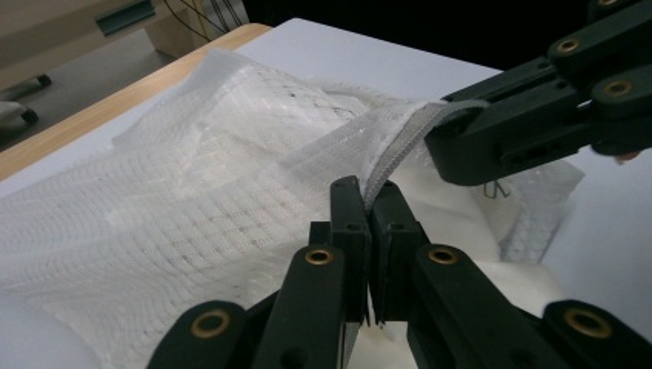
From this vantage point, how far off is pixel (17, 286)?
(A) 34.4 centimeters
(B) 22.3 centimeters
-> B
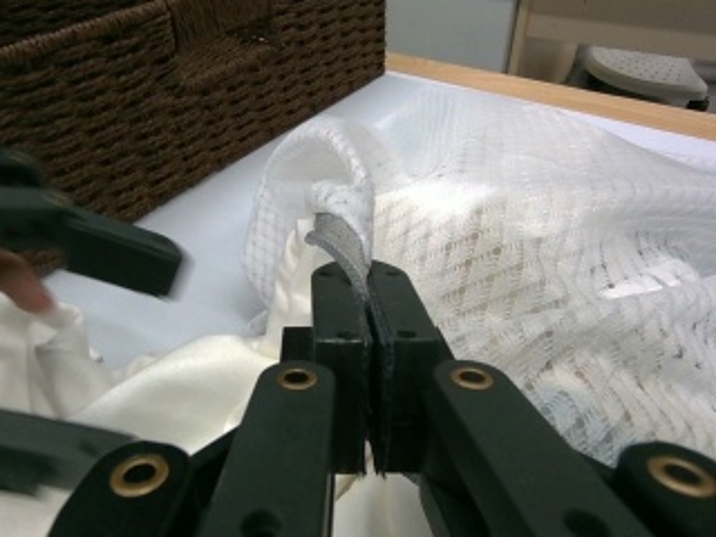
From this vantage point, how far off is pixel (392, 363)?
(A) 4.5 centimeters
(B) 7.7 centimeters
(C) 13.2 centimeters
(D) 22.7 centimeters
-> B
